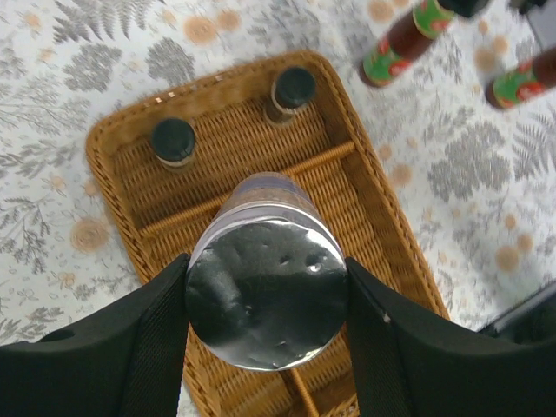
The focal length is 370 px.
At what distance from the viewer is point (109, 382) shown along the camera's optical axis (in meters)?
0.063

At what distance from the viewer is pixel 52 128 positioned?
1.391ft

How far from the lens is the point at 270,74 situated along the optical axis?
1.440 ft

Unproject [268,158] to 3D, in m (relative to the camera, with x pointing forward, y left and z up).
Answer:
(0.470, 0.013, 0.062)

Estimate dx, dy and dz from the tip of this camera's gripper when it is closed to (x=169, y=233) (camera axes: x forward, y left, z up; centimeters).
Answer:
(28.2, 12.2, -0.8)

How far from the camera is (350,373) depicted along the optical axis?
457mm

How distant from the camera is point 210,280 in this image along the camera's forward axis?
0.120 m

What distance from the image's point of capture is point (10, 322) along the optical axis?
1.286 ft

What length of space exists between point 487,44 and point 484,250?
319mm

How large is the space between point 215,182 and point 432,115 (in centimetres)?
32.9

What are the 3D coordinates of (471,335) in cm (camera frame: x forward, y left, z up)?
(7.3, -3.8, -2.5)

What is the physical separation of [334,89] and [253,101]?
10.3 cm

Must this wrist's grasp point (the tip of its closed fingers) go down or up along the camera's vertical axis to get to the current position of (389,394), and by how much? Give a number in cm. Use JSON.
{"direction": "down", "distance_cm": 2.3}

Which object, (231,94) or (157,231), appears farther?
(231,94)

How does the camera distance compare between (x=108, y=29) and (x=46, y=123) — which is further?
(x=108, y=29)

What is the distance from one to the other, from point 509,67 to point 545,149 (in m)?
0.141

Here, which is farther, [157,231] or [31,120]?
[31,120]

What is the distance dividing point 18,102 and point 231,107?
0.241 m

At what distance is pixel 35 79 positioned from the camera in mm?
425

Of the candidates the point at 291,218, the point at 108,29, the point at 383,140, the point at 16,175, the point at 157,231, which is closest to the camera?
the point at 291,218

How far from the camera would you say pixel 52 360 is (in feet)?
0.154

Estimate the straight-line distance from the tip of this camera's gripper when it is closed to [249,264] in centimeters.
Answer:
3.0

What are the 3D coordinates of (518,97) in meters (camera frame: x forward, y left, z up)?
(0.526, -0.339, 0.156)

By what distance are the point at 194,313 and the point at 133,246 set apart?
27.5cm

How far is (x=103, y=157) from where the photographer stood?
1.242 feet

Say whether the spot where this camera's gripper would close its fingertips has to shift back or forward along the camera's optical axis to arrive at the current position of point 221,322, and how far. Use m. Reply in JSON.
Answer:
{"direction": "back", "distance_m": 0.025}

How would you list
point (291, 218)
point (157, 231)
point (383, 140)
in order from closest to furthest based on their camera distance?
point (291, 218) < point (157, 231) < point (383, 140)
